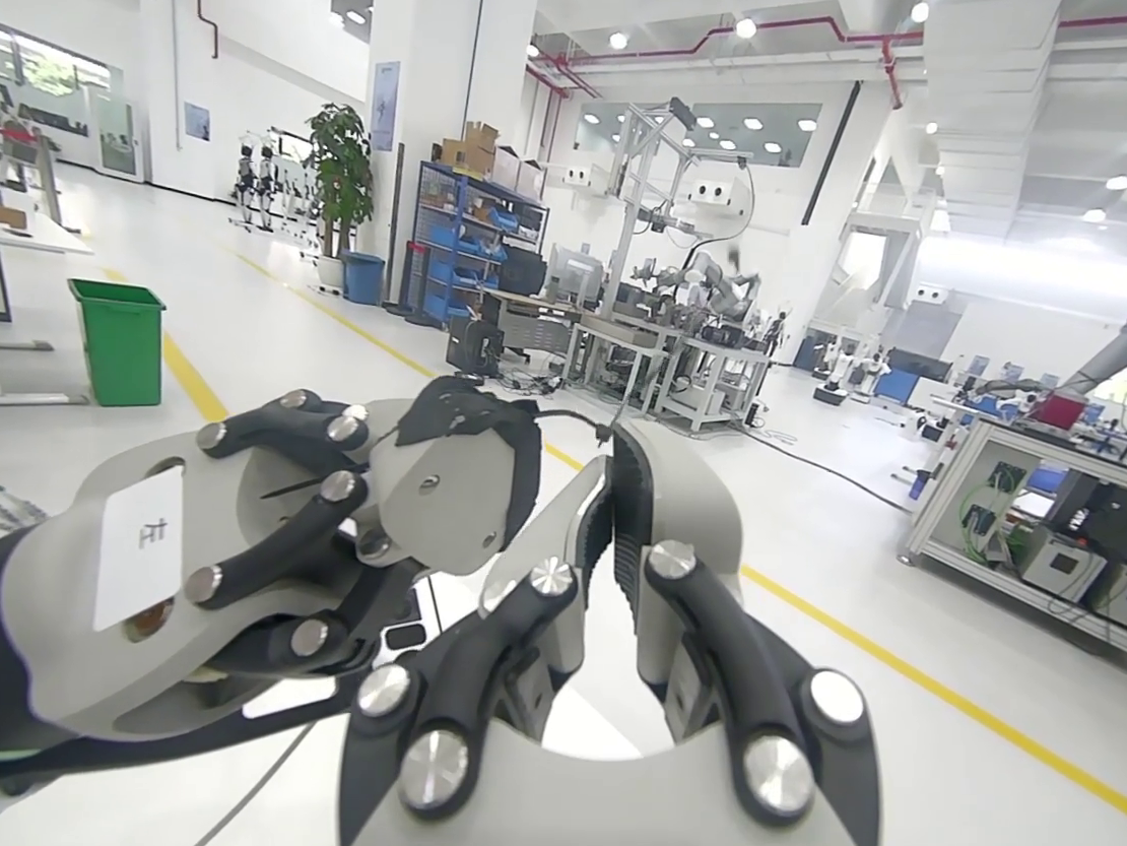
the green bin major axis length = 0.53m
